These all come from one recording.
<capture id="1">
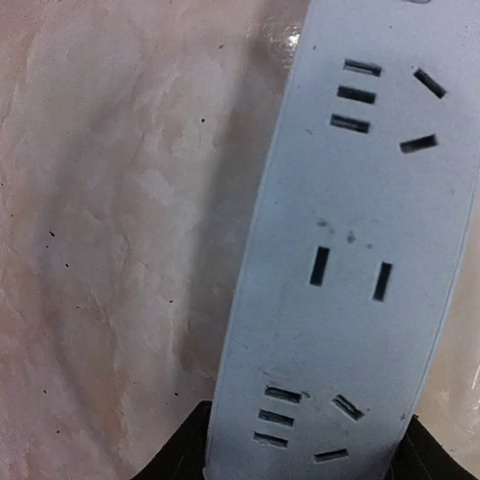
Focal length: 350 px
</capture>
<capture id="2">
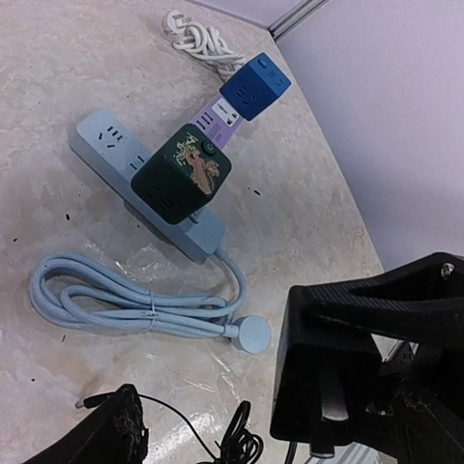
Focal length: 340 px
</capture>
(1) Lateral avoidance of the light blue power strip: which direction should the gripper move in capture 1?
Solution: left
